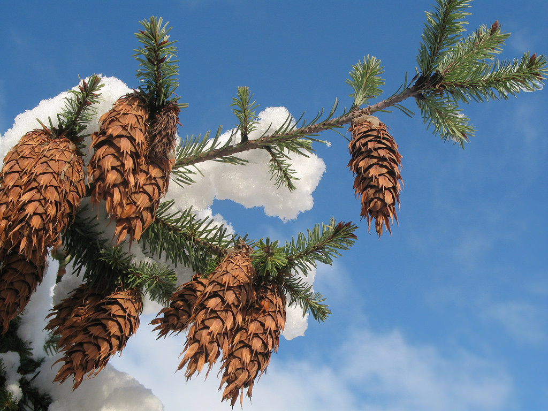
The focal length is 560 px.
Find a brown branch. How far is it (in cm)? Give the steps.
Location: (298, 132)
Edge pixels: (173, 167), (418, 92)
Size in pixels = sqrt((418 - 173)^2 + (167 - 92)^2) = 256 px
Real size: about 16.6 cm
Distance from the camera = focal length * real size / size in pixels = 560 * 16.6 / 256 = 36.3 cm
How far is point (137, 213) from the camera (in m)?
0.289
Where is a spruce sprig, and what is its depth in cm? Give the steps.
Location: (185, 237)
Edge pixels: (146, 229), (228, 246)
Size in pixels = sqrt((228 - 146)^2 + (246 - 229)^2) = 84 px
Real size: about 5.3 cm
Distance from the camera = focal length * real size / size in pixels = 560 * 5.3 / 84 = 35.3 cm
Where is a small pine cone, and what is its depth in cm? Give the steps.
Location: (220, 311)
Edge pixels: (189, 378), (248, 247)
Size in pixels = sqrt((248 - 189)^2 + (378 - 247)^2) = 144 px
Real size: about 7.2 cm
Distance from the camera = focal length * real size / size in pixels = 560 * 7.2 / 144 = 28.0 cm
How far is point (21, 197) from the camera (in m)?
0.272
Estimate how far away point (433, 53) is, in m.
0.351
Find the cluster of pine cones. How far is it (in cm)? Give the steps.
Location: (228, 321)
Edge pixels: (223, 400), (232, 250)
Size in pixels = sqrt((232 - 223)^2 + (400 - 250)^2) = 150 px
Real size: about 7.7 cm
Distance from the camera = focal length * real size / size in pixels = 560 * 7.7 / 150 = 28.7 cm
